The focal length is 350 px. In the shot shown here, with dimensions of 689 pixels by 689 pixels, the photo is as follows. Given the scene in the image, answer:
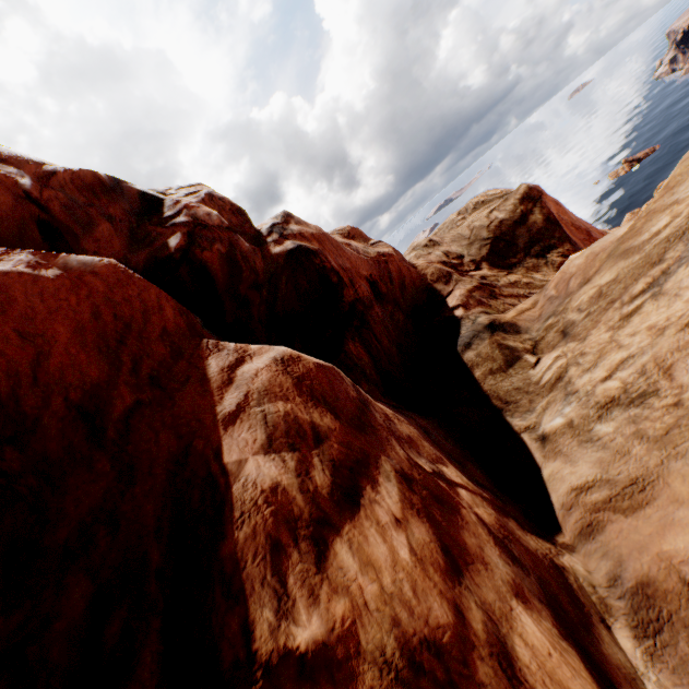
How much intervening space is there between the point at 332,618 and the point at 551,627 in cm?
223

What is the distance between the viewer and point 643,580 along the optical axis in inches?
156

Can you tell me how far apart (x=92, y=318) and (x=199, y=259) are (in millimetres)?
3494

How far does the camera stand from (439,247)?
59.8ft

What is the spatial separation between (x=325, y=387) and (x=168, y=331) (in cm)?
248

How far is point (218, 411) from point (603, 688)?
4.43 m

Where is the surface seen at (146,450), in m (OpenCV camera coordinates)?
(-2.18, 1.17, 3.84)

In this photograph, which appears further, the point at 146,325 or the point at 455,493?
the point at 146,325

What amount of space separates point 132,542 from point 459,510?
3.38 metres

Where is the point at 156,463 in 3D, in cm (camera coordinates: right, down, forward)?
(-200, 127, 372)

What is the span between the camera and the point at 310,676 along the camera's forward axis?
7.43 ft

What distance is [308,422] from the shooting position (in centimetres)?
419

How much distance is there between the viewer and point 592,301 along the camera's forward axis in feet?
23.9

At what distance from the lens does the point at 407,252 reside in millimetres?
19671

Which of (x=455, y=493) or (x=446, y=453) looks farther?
(x=446, y=453)

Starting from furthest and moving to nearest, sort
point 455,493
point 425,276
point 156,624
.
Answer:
point 425,276
point 455,493
point 156,624

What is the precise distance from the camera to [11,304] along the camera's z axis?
142 inches

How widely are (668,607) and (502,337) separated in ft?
20.7

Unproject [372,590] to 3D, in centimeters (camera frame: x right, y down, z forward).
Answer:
(22, 194, 275)

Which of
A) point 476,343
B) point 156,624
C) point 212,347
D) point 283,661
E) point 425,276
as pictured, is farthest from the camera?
point 425,276

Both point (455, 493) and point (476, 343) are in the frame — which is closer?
point (455, 493)

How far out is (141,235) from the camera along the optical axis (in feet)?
25.5

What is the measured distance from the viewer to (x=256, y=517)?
122 inches
